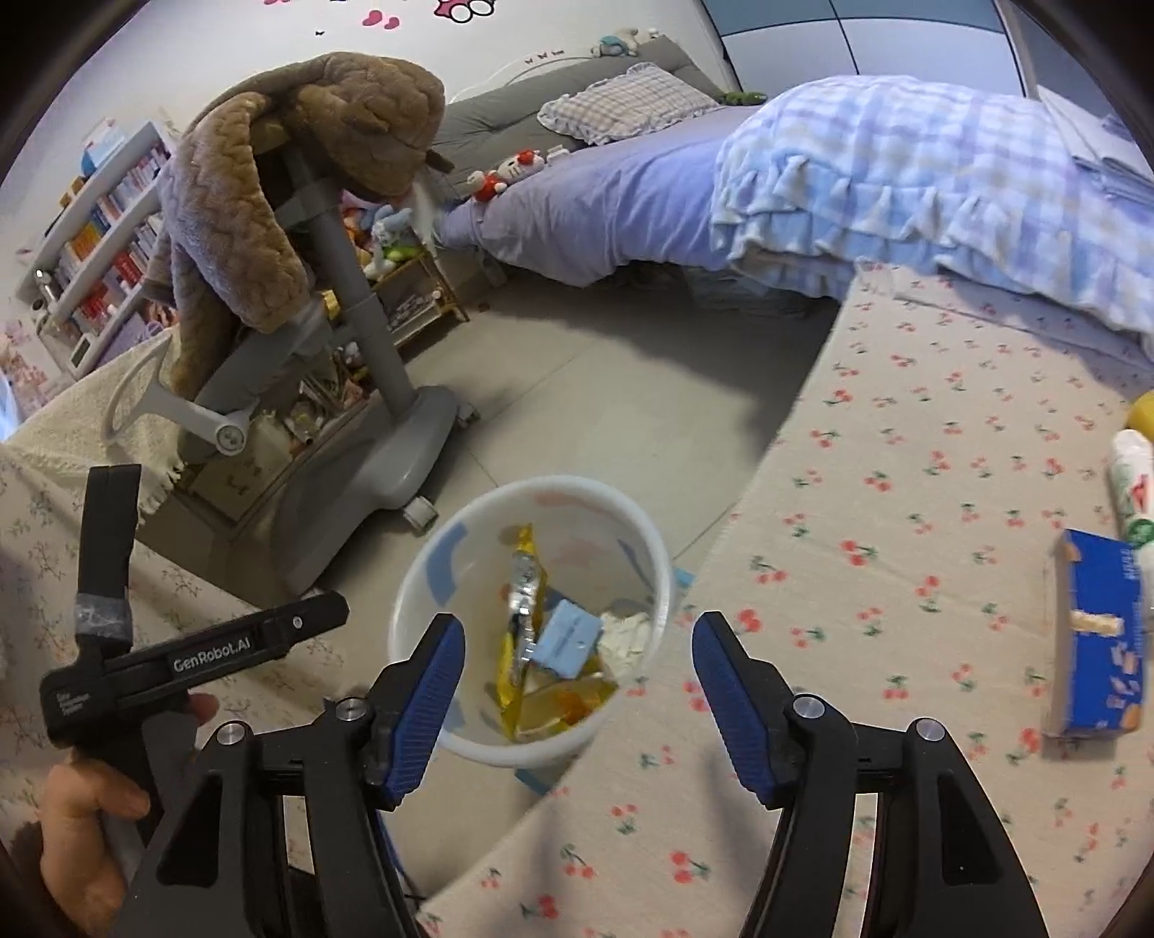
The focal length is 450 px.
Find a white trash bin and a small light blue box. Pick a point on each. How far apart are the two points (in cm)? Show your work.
White trash bin: at (433, 571), depth ≈ 30.3 cm
Small light blue box: at (570, 639), depth ≈ 30.1 cm
Offset across the image ≈ 10.8 cm
Depth offset = 30.3 - 30.1 = 0.2 cm
Total distance = √(offset across the image² + depth offset²) = √(10.8² + 0.2²) = 10.8 cm
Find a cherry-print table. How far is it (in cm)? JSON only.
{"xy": [902, 520], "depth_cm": 17.7}
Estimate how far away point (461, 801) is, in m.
0.475
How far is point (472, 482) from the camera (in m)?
0.866
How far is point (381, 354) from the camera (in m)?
0.825
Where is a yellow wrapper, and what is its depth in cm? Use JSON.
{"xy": [523, 621], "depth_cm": 31.9}
